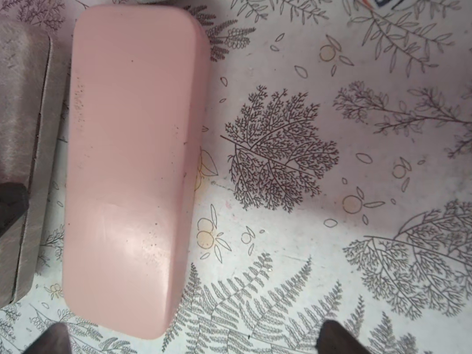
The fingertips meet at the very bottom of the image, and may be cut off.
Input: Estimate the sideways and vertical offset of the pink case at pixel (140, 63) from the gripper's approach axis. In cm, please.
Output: Left 2.7 cm and up 6.8 cm
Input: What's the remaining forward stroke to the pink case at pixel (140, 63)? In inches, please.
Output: 3.6 in
